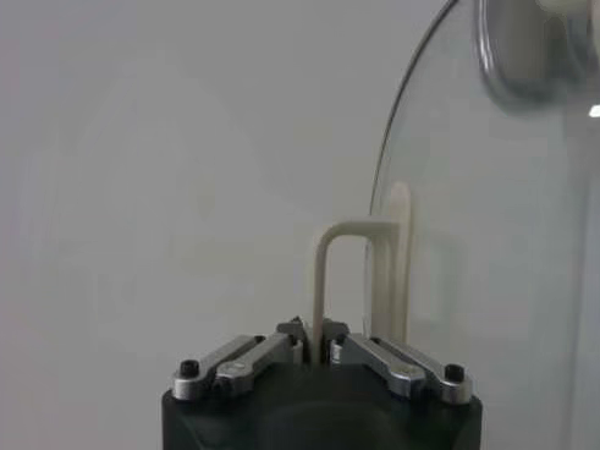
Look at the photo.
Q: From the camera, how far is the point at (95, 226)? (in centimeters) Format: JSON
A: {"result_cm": 57.9}
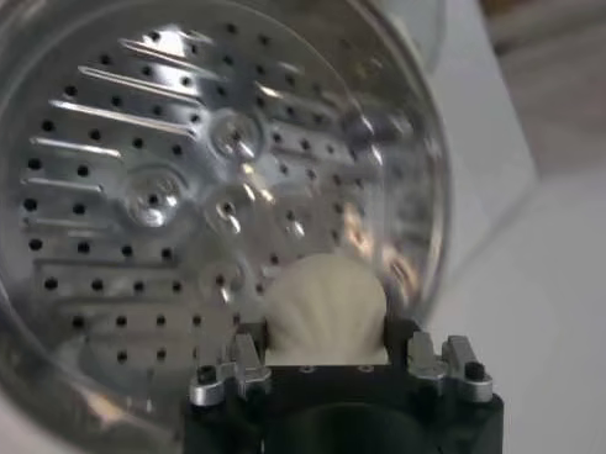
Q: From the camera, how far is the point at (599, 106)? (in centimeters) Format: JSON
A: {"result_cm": 81.9}
